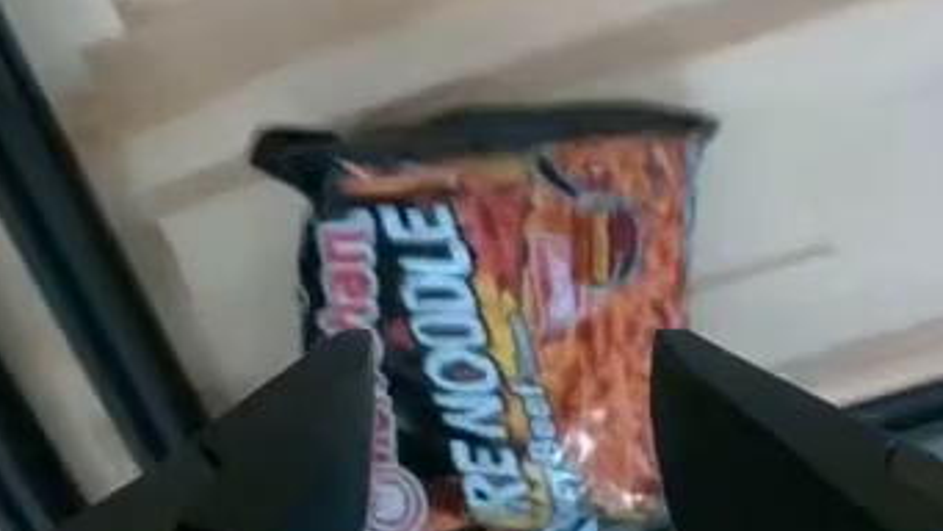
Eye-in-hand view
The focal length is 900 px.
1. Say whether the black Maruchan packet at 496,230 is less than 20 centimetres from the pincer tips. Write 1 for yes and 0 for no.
1
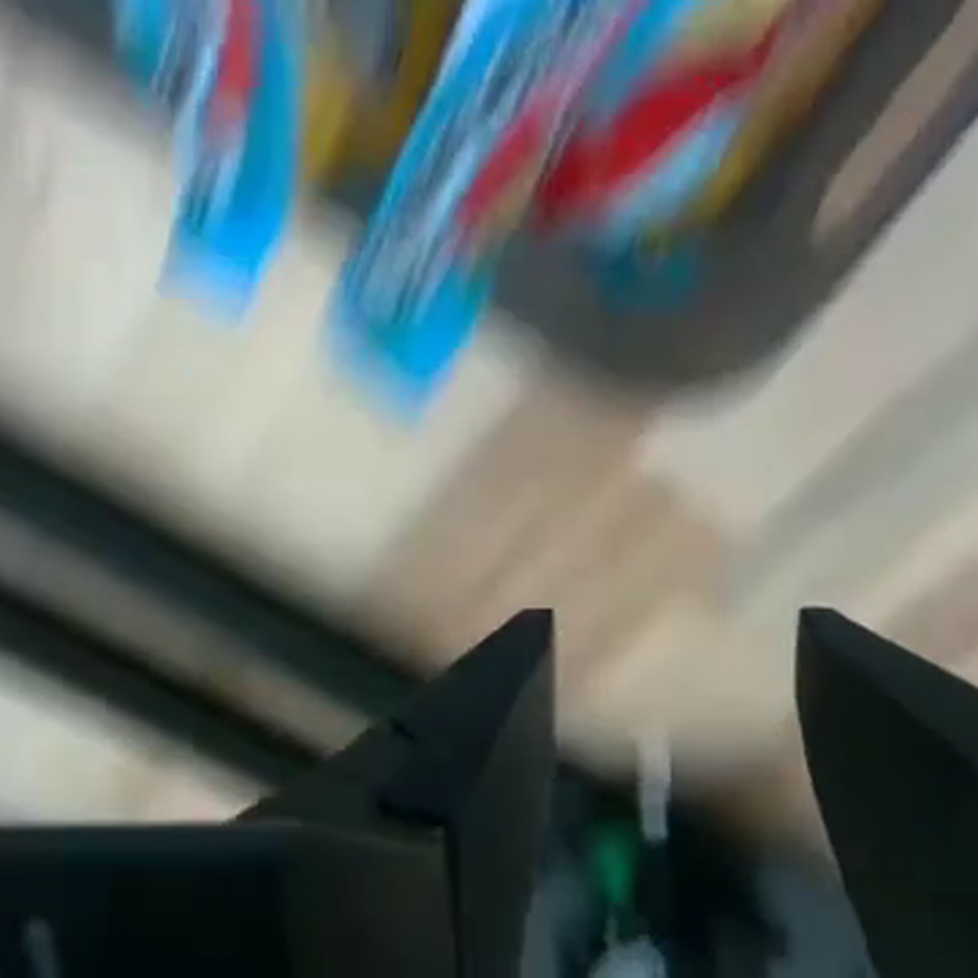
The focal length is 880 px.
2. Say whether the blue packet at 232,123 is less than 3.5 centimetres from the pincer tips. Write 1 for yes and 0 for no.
0
